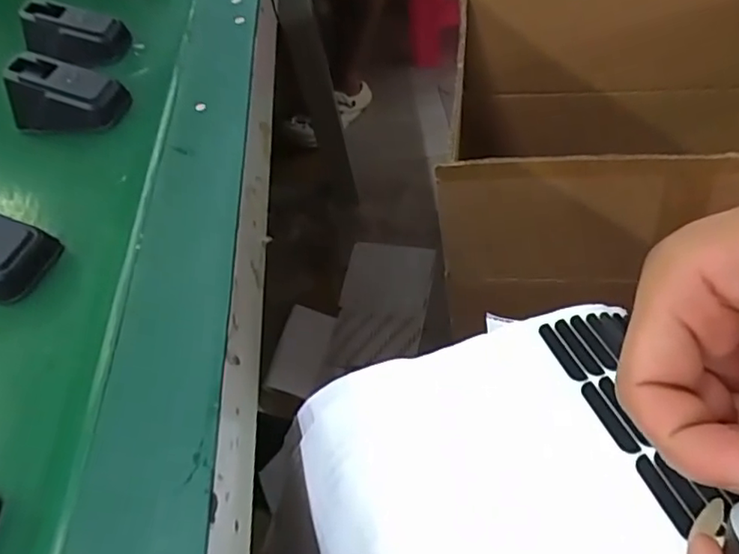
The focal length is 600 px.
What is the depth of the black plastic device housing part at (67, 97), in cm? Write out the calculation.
Endpoints: (2, 78), (127, 112)
True size ≈ 8.6 cm
Size in the image = √((127 − 2)² + (112 − 78)²) = 130 px
Distance = focal length × true size ÷ size in the image = 600 × 8.6 ÷ 130 = 39.7 cm
